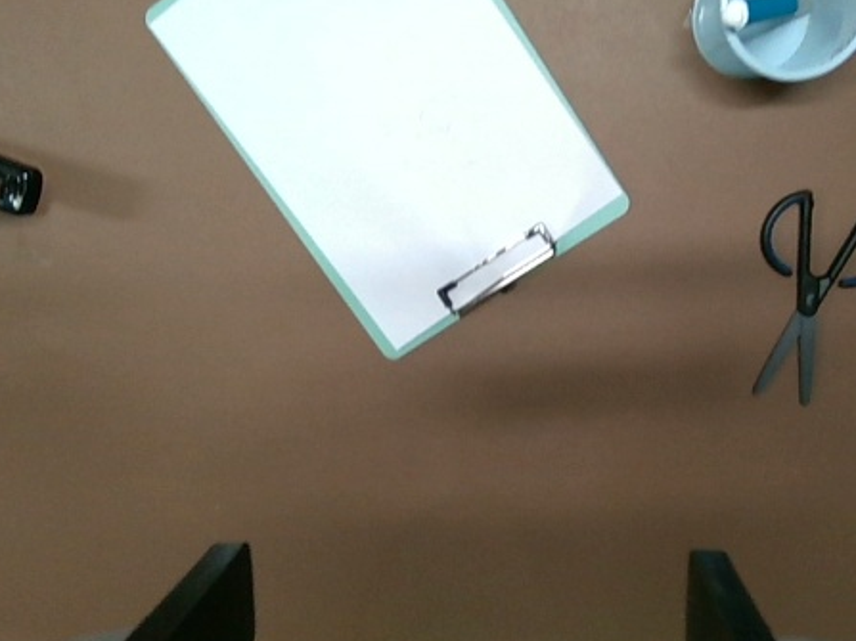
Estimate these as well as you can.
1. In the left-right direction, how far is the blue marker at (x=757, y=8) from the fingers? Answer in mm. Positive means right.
150
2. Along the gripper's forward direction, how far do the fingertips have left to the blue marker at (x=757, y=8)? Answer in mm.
293
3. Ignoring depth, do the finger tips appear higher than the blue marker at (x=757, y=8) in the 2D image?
no
